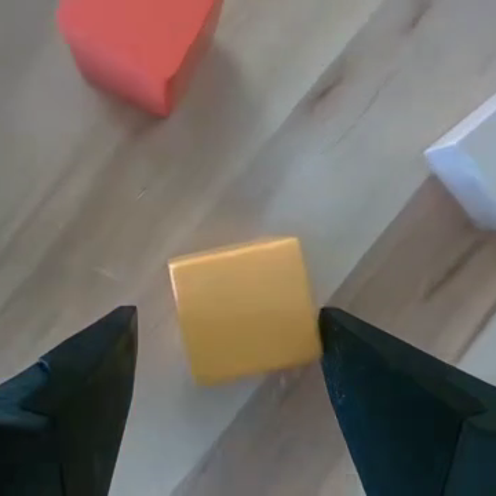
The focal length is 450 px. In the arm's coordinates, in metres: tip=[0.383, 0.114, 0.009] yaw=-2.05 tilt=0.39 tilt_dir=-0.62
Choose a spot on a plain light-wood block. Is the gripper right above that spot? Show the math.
Plain light-wood block: pixel (241, 291)
Going straight down, the gripper lands at: (235, 329)
Offset right in the image ≈ 0.000 m
Offset up in the image ≈ 0.010 m
Image right, in the arm's axes = (cos(yaw), sin(yaw)) = (cos(-2.05), sin(-2.05)) = (-0.461, -0.887)
Image up, in the arm's axes = (-sin(yaw), cos(yaw)) = (0.887, -0.461)
Move = offset right × image right + offset up × image up = 0.000 × (-0.461, -0.887) + 0.010 × (0.887, -0.461) = (0.009, -0.005) m
Target = tip + move = (0.383, 0.114) + (0.009, -0.005) = (0.392, 0.109) m
Distance to move = √(0.009² + (-0.005)²) = 0.010 m
Lined up (within 0.02 m)? 0.010 < 0.02, so yes
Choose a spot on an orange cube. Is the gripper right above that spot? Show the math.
Orange cube: pixel (138, 40)
Going straight down, the gripper lands at: (235, 329)
Offset right in the image ≈ -0.023 m
Offset up in the image ≈ 0.067 m
Image right, in the arm's axes = (cos(yaw), sin(yaw)) = (cos(-2.05), sin(-2.05)) = (-0.461, -0.887)
Image up, in the arm's axes = (-sin(yaw), cos(yaw)) = (0.887, -0.461)
Move = offset right × image right + offset up × image up = -0.023 × (-0.461, -0.887) + 0.067 × (0.887, -0.461) = (0.070, -0.010) m
Target = tip + move = (0.383, 0.114) + (0.070, -0.010) = (0.453, 0.104) m
Distance to move = √(0.070² + (-0.010)²) = 0.071 m
Lined up (within 0.02 m)? 0.071 ≥ 0.02, so no
